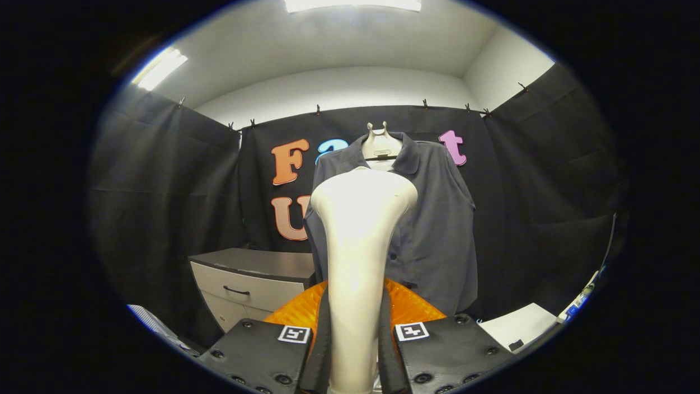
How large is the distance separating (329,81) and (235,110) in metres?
1.168

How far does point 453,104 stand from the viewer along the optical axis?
4.662 ft

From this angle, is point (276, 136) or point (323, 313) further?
point (276, 136)

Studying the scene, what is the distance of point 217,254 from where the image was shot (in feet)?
2.125

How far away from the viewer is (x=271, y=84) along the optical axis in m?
1.659

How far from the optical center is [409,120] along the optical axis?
1.195 meters

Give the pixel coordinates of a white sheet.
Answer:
(520,326)

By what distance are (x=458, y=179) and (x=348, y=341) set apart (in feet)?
1.784

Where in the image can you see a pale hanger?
(381, 145)

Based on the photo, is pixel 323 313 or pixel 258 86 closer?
pixel 323 313

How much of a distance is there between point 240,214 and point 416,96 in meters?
1.964

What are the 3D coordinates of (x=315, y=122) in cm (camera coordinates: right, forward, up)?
(-26.5, 129.6, 66.5)

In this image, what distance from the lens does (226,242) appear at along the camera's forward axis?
1.030 m

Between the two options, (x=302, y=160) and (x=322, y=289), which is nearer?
(x=322, y=289)

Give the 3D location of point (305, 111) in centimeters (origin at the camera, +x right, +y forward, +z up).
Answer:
(-41.6, 149.3, 90.8)

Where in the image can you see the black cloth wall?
[159,192]

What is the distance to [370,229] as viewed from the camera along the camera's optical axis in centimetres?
12.1

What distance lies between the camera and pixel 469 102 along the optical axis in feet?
4.680

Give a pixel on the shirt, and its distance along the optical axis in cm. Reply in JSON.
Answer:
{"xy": [433, 231], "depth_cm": 46.7}

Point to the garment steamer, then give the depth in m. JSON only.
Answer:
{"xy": [357, 248], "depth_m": 0.114}

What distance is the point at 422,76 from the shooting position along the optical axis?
1.505 meters

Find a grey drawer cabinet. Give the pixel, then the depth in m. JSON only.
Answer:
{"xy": [254, 278], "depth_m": 0.479}

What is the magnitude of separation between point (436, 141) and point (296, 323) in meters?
1.351
